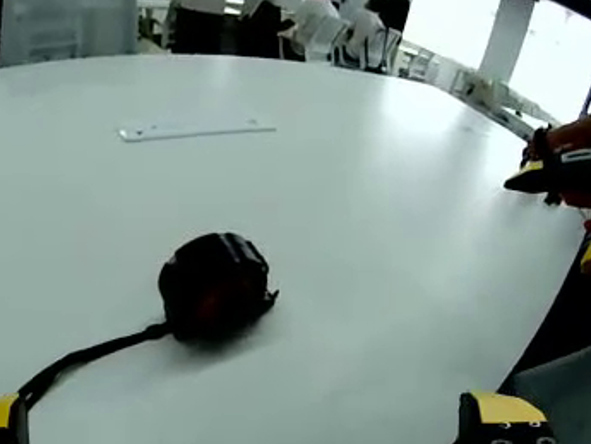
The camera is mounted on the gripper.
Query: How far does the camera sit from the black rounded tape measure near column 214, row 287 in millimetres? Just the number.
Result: 260
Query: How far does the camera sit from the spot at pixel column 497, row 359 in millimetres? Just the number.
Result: 348
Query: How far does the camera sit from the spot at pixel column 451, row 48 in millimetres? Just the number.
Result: 4888
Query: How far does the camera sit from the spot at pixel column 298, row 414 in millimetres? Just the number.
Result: 254
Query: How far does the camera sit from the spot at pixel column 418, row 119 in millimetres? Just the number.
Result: 1080
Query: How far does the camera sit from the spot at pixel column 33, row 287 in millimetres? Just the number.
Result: 264
